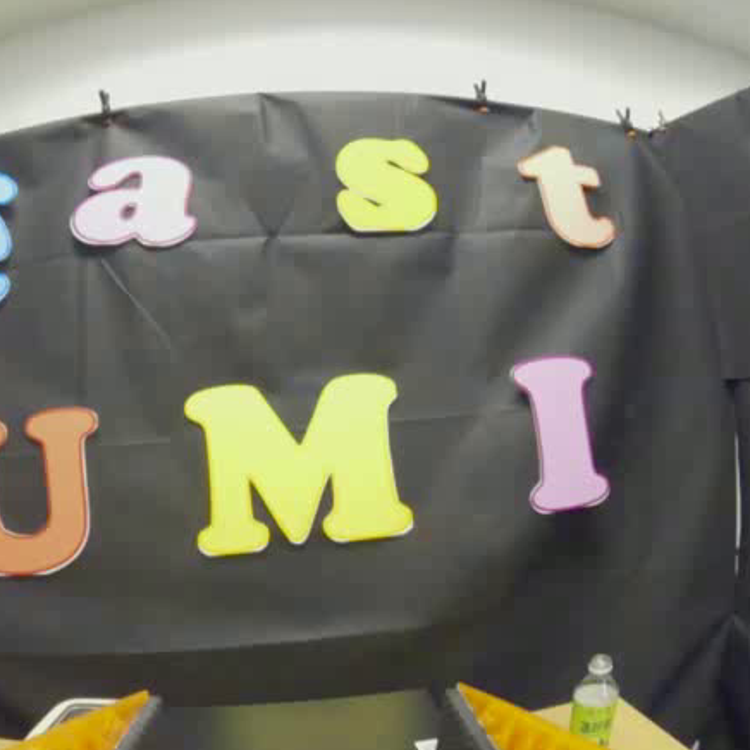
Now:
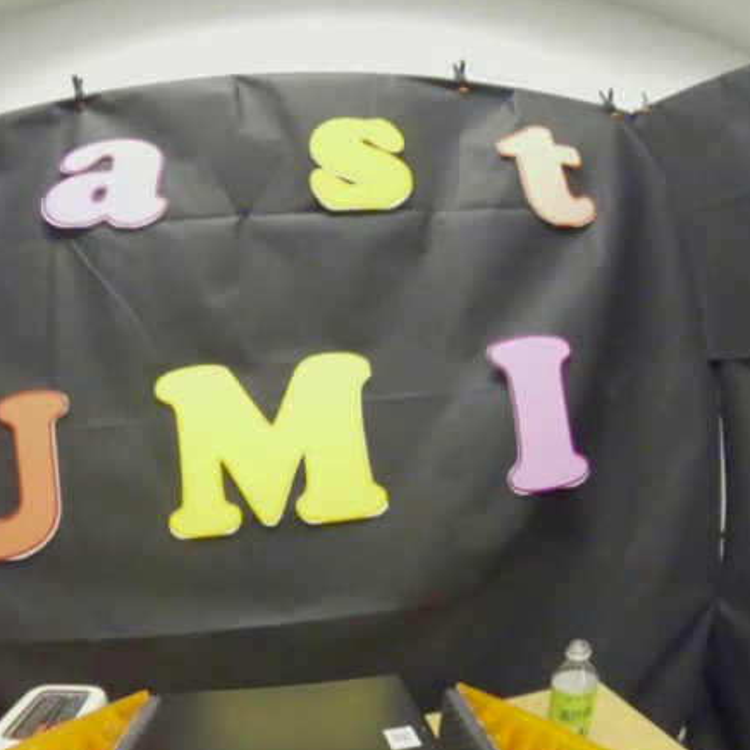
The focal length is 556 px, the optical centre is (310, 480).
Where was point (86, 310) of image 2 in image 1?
[116, 328]
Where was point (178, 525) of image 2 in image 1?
[206, 542]
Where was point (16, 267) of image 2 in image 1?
[44, 283]
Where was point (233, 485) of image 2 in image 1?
[261, 504]
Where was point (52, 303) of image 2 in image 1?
[81, 320]
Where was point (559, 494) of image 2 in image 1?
[580, 513]
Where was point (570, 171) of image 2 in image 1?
[589, 192]
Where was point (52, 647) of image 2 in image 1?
[79, 661]
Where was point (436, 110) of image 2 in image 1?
[458, 131]
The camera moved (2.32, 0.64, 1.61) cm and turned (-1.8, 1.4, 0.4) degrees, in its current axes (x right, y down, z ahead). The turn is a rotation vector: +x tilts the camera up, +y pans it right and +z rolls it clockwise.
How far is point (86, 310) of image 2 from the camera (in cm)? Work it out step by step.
Same point in image 1: (116, 328)
Lens distortion: too large to triangulate
Depth by eye ≈ 85.9 cm
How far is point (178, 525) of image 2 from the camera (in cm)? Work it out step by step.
Same point in image 1: (206, 542)
Lens distortion: too large to triangulate
Depth by eye ≈ 87.8 cm
